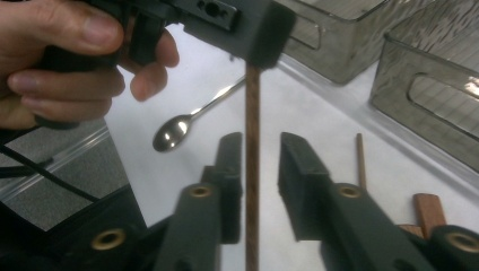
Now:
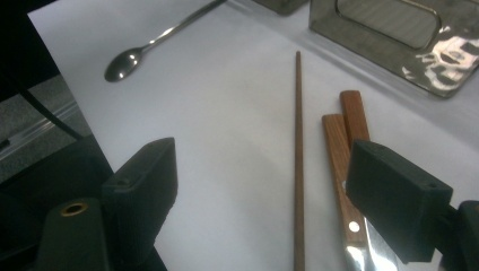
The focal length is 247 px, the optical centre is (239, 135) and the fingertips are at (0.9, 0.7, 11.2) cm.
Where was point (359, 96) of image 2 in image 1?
[439, 203]
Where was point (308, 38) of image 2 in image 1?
[369, 116]
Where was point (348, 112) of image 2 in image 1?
[427, 226]
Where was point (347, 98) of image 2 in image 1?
[424, 206]
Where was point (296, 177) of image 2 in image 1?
out of view
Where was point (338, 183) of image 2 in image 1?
out of view
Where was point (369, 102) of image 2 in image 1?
[451, 209]
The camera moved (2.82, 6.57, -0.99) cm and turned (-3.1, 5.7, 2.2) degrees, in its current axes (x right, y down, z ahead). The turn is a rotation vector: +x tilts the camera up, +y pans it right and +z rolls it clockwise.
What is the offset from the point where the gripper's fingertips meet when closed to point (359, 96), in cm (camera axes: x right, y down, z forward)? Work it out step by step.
Match in image 1: (439, 203)
Lens distortion: small
Without the rotation = (439, 203) rotated by (3.1, -5.7, -2.2) degrees = (401, 178)
Disparity in y = 178 - 96 = 82 px
Pixels from centre = 178 - 135 = 43 px
Depth = (focal length · move down - pixels from centre · move ahead) / disparity = (247 · 6.57 - 43 · (-0.99)) / 82 = (1622.79 - (-42.57)) / 82 = 1665.36 / 82 = 20.3 cm
Right of the camera = (x - centre x) · depth / focal length = (359 - 239) · 20.3 / 247 = 9.9 cm
Down from the camera = (y - centre y) · depth / focal length = (96 - 135) · 20.3 / 247 = -3.2 cm
From the fingertips = (right, down, depth) - fingertips = (9.9, -3.2, 20.3) - (0.9, 0.7, 11.2) = (9.0, -3.9, 9.1) cm
If I closed now, would that point be between the fingertips? no
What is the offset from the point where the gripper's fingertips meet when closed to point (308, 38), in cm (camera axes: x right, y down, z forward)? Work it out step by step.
Match in image 1: (369, 116)
Lens distortion: small
Without the rotation = (369, 116) rotated by (3.1, -5.7, -2.2) degrees = (339, 99)
Disparity in y = 99 - 38 = 61 px
Pixels from centre = 99 - 135 = -36 px
Depth = (focal length · move down - pixels from centre · move ahead) / disparity = (247 · 6.57 - (-36) · (-0.99)) / 61 = (1622.79 - 35.64) / 61 = 1587.15 / 61 = 26.0 cm
Right of the camera ≈ 7.4 cm
Down from the camera ≈ -10.2 cm
From the fingertips = (right, down, depth) - fingertips = (7.4, -10.2, 26.0) - (0.9, 0.7, 11.2) = (6.5, -10.9, 14.8) cm
If I closed now, would that point be between the fingertips? no
